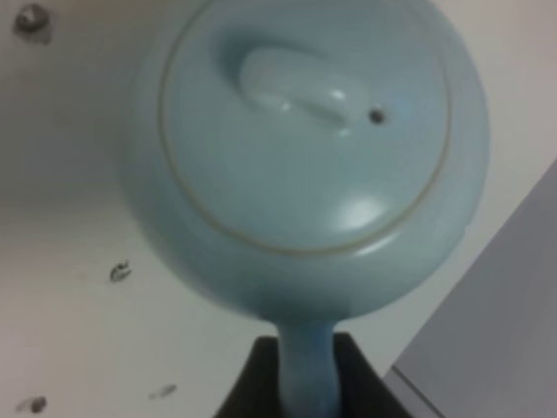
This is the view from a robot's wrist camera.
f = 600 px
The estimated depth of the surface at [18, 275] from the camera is 22.1cm.
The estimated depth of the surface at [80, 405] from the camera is 29.2cm.
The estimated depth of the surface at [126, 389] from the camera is 30.6cm.
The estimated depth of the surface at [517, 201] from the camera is 40.6cm.
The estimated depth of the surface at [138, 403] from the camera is 32.0cm.
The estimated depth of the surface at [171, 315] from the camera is 28.8cm.
